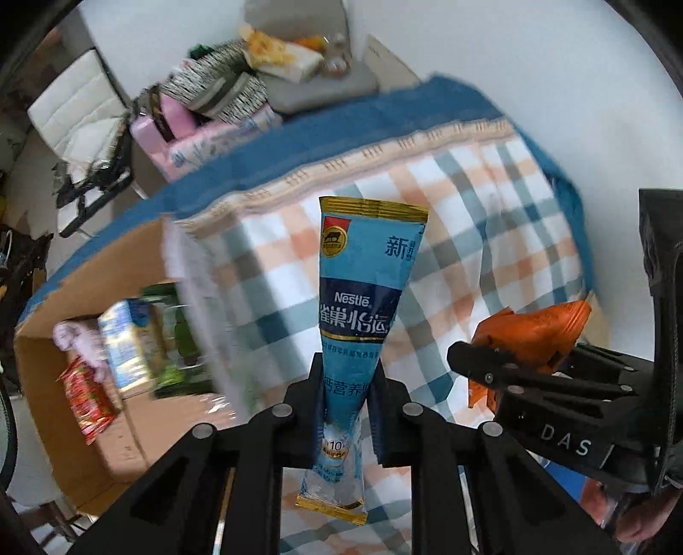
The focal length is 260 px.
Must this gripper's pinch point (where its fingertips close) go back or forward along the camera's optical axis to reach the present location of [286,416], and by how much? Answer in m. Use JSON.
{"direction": "back", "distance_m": 0.059}

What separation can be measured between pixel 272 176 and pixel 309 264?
0.125 metres

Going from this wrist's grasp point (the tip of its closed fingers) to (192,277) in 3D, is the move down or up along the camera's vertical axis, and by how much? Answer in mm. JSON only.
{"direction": "up", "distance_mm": 45}

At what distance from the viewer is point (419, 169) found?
0.995 feet

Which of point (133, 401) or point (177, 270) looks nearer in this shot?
point (177, 270)

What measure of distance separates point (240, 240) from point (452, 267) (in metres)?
0.247

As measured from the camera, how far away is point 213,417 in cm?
24.4

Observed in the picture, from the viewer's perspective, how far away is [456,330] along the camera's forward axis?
0.294m

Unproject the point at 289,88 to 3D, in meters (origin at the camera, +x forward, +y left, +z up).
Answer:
(0.681, 0.185, 0.685)

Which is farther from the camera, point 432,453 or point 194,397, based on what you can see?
point 194,397

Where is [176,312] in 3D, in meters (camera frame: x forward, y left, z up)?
(0.214, 0.160, -0.021)

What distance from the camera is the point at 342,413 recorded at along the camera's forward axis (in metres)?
0.095

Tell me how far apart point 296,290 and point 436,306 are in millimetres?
161

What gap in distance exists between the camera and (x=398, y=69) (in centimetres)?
62.6

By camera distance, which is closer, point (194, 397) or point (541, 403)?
point (541, 403)

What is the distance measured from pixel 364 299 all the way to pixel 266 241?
0.232 meters

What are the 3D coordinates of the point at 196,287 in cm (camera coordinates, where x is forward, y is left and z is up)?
(19.5, 12.3, 0.2)

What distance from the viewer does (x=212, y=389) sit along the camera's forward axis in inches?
9.07

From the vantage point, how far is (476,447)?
60mm

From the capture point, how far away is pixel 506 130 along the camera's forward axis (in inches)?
12.50

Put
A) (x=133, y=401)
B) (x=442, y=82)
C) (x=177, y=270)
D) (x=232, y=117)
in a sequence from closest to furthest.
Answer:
1. (x=177, y=270)
2. (x=133, y=401)
3. (x=442, y=82)
4. (x=232, y=117)

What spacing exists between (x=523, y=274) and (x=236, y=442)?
391 mm

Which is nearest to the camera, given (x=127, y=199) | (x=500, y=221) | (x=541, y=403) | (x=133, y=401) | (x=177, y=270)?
(x=541, y=403)

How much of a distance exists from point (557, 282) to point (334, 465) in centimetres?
42.5

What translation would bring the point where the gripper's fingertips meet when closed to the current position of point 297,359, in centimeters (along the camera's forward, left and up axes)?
(13.8, 4.9, -3.9)

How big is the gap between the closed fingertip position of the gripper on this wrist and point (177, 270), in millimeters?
141

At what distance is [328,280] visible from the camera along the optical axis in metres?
0.079
